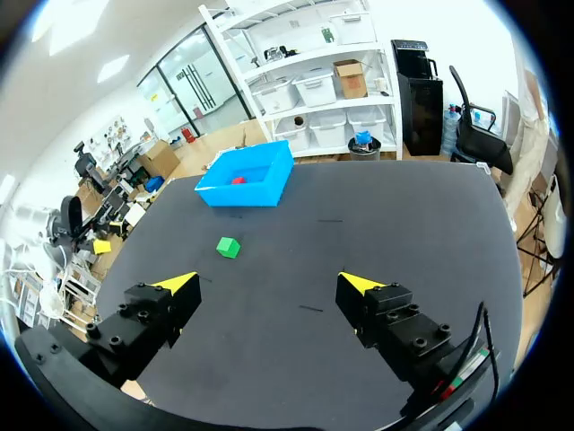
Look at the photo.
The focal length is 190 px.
Need depth of the spot at pixel (196, 81) from the camera.

About 292 cm.

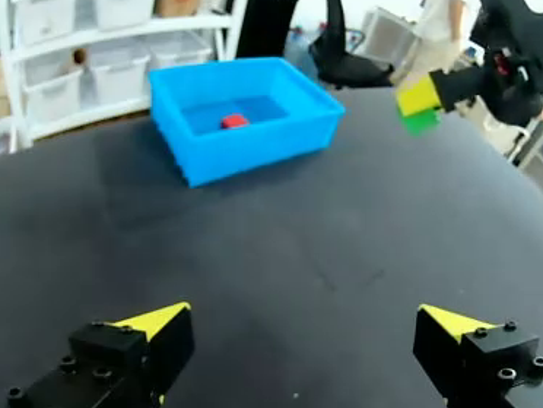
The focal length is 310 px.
Need depth of the spot at pixel (89, 318) from the camera.

About 22 cm.

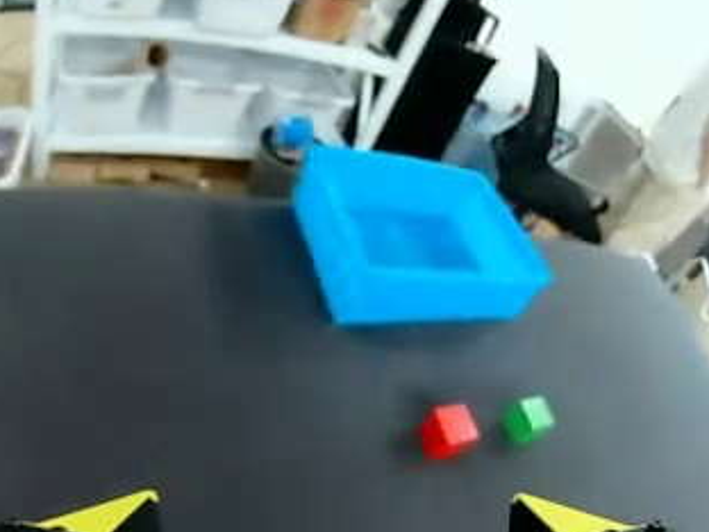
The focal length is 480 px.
Need depth of the spot at pixel (578, 32) from the camera.

About 206 cm.

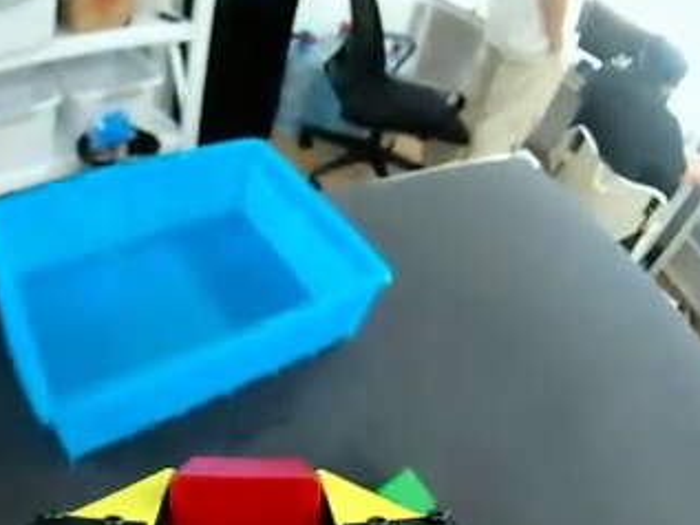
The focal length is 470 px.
Need depth of the spot at pixel (202, 250) from the camera.

About 36 cm.

